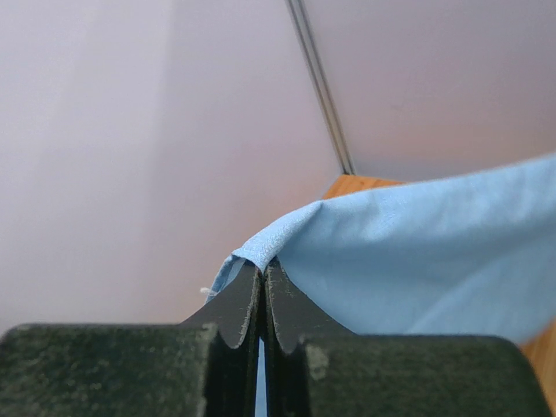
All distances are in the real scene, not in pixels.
Straight-line distance, point (40, 110) to point (289, 37): fifty-nine centimetres.
Between point (289, 37) and point (40, 110), the one that comes first in depth is point (40, 110).
The camera sees point (273, 124) at a depth of ninety-three centimetres.
